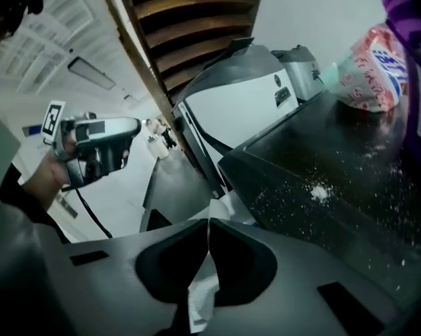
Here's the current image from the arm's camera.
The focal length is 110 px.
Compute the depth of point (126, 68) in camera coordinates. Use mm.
Roughly 1621 mm.

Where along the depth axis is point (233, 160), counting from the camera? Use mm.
188 mm or so.

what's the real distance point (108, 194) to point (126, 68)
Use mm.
Straight line: 2564 mm.

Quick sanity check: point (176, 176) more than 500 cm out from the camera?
No.

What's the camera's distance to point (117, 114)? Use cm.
Its depth is about 249.7 cm.

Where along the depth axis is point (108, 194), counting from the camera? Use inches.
That's 55.3 in.

